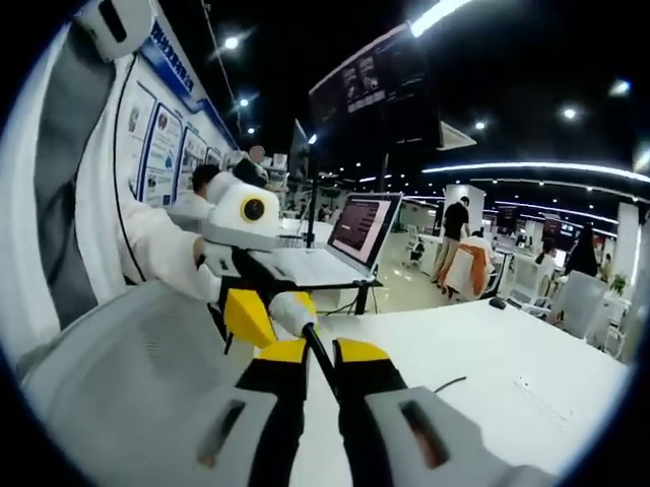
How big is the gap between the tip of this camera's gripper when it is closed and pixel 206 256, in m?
0.130

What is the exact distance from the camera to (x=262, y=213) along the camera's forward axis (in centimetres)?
21.2

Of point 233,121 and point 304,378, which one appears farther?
point 233,121

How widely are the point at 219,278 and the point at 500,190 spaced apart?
6.217 m

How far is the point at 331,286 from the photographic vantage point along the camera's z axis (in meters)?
0.523

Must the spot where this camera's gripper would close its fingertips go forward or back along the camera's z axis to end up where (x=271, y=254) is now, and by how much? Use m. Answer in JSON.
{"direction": "forward", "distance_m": 0.109}

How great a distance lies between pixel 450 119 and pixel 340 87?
2705mm

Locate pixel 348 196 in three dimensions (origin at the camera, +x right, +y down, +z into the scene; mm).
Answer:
(95, -191, 837)

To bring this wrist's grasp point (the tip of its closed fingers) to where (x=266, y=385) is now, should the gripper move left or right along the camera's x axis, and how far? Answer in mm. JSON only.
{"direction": "left", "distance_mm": 25}

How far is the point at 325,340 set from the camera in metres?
0.505

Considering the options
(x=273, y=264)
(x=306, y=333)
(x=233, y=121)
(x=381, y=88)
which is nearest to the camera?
(x=306, y=333)

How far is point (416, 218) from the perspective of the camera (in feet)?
16.787

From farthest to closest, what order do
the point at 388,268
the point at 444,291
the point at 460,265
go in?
the point at 388,268, the point at 444,291, the point at 460,265

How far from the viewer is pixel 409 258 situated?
4278mm

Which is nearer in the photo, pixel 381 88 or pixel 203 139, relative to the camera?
pixel 381 88

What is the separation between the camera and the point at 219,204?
194 mm

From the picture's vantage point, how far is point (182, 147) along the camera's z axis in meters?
1.866

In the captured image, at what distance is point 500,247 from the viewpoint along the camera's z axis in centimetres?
250.0

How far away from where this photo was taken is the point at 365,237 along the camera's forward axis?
2.093 ft

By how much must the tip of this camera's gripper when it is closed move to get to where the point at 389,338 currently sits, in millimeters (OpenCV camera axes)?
(174, 199, 406)

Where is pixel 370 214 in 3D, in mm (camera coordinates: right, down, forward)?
(141, -93, 655)

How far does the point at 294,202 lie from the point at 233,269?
489.2 centimetres

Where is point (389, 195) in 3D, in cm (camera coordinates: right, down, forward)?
(18.8, -14.3, 59.3)

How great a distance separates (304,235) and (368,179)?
134.53 inches

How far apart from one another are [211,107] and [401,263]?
4.646 m

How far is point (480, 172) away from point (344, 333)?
5.397 metres

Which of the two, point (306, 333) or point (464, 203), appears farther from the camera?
point (464, 203)
